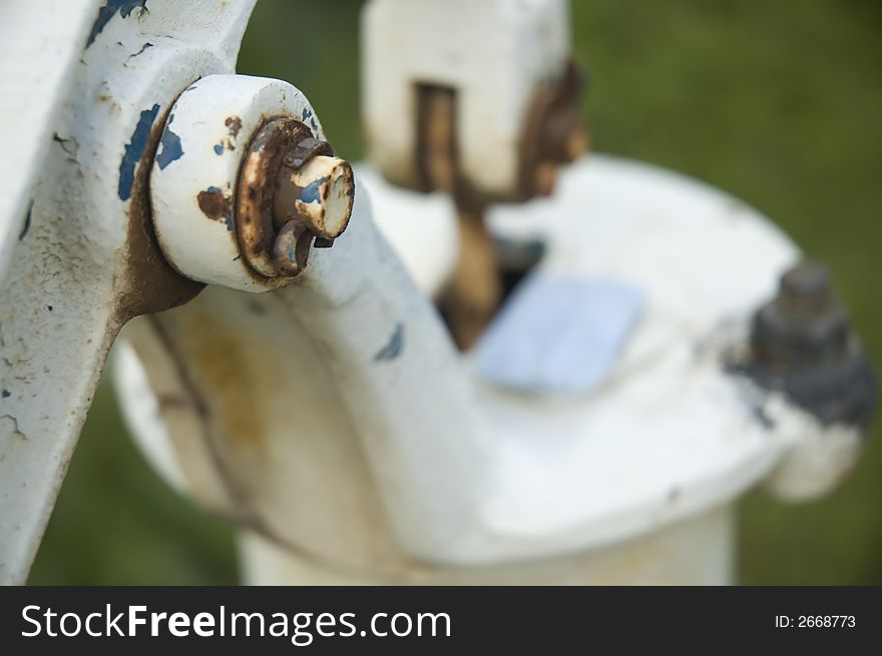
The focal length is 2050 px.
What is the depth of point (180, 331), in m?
0.52
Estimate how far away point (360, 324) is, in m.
0.48
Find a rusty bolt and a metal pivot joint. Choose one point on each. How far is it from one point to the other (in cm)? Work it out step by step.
Rusty bolt: at (290, 198), depth ≈ 40.0 cm
Metal pivot joint: at (247, 183), depth ≈ 39.3 cm
Difference across the image ≈ 0.8 cm
Depth difference = 40.0 − 39.3 = 0.7 cm
Straight-line distance = √(difference across the image² + depth difference²) = √(0.8² + 0.7²) = 1.1 cm
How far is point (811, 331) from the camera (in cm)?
59.3
